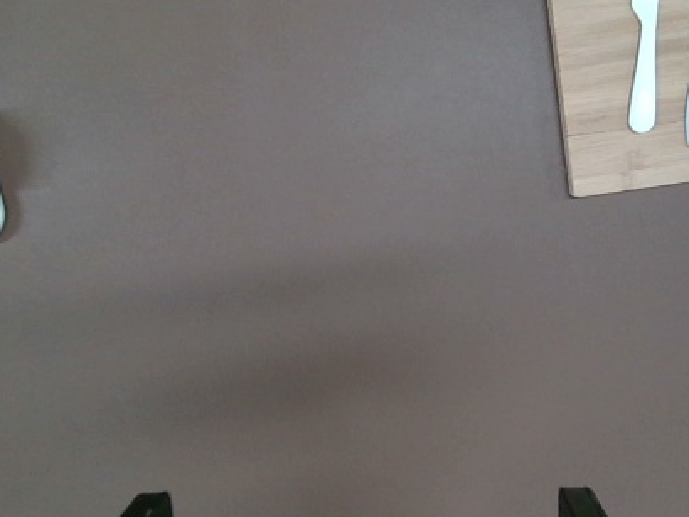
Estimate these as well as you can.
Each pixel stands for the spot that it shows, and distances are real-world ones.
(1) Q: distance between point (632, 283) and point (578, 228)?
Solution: 0.07 metres.
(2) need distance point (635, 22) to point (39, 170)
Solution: 0.56 metres.
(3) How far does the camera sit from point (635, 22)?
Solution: 0.54 metres.
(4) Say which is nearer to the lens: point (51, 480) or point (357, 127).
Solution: Point (357, 127).
